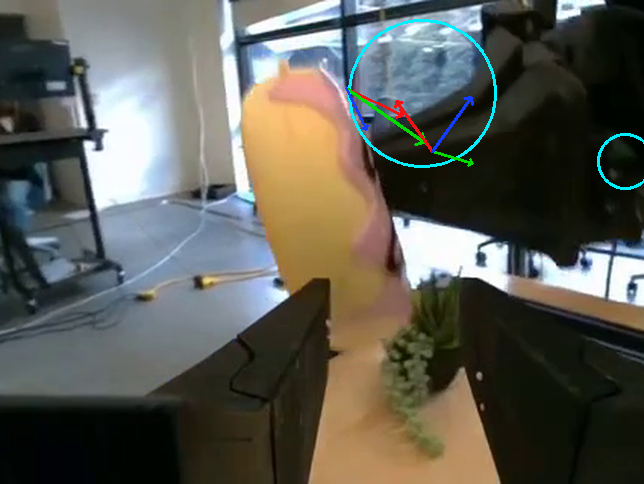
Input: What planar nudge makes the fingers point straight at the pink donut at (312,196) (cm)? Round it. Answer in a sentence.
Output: Lining up the fingers on the pink donut at (312,196) means moving them 2 cm left and 2 cm up.
